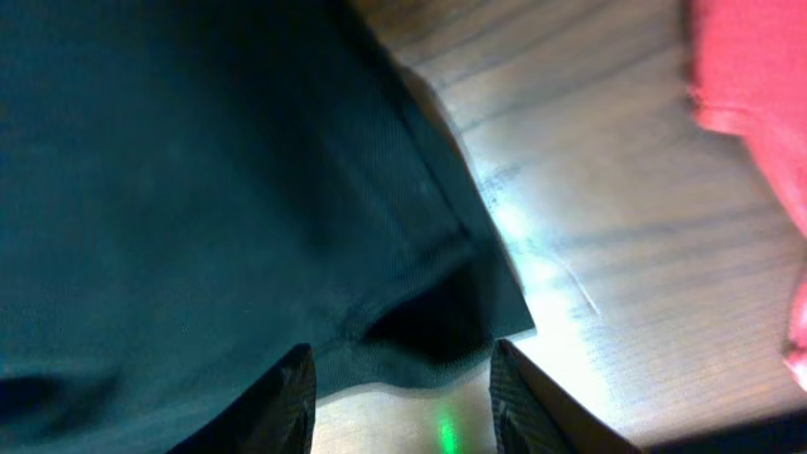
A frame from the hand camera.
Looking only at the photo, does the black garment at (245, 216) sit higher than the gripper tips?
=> Yes.
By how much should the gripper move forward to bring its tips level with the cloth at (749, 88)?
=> About 3.8 cm.
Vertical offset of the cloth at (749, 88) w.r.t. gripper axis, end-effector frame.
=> 6.0 cm up.
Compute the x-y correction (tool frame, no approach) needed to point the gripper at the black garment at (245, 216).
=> 5.0 cm left, then 1.9 cm up.
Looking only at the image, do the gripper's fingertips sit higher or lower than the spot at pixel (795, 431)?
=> Higher.
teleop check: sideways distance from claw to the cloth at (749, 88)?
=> 9.0 cm right.
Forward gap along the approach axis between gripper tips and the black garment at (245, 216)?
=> About 4.9 cm.
